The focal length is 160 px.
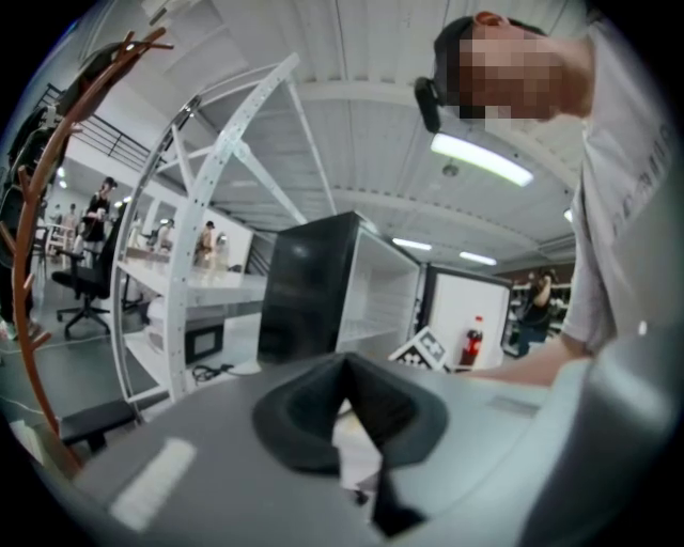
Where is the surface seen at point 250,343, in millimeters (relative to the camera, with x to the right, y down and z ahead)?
(-545, 406, 819)

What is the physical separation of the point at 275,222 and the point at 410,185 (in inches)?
92.51

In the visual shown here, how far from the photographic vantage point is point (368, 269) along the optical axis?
678 millimetres

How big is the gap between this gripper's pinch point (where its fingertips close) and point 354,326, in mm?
411

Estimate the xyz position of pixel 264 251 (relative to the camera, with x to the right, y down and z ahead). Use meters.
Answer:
(-2.203, -0.619, 4.160)

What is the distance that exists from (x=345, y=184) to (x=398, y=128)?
1.47 meters

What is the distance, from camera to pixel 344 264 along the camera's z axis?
0.28 m

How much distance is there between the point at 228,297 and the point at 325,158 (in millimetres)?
2499

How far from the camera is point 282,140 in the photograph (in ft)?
2.41

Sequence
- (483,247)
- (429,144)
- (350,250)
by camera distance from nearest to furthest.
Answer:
1. (350,250)
2. (429,144)
3. (483,247)

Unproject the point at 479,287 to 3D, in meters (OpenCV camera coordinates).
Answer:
(0.513, 0.053, 0.506)

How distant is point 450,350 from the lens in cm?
49.9

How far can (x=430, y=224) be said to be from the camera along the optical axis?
3429mm

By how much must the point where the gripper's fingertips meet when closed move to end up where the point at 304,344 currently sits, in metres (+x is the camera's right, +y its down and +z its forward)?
(-0.091, 0.093, 0.203)

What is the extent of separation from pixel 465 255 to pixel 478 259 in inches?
15.05

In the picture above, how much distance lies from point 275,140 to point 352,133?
136.2cm

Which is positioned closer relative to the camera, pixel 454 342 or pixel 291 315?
pixel 291 315

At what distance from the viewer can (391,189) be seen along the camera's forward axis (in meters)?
2.60

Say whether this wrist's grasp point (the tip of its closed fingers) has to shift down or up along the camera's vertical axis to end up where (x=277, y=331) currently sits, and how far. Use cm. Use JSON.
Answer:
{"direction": "down", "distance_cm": 10.1}

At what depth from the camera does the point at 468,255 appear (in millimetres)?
3877

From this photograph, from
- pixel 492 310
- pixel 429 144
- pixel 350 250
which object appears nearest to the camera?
pixel 350 250

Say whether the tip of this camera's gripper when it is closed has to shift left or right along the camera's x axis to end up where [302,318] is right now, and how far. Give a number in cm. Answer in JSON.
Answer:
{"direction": "left", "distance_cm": 9.5}

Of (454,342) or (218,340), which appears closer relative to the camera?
(454,342)

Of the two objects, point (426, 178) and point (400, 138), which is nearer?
point (400, 138)

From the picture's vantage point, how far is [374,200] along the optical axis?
2.87 m

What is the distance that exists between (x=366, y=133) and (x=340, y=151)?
0.49 meters

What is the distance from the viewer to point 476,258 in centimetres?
380.1
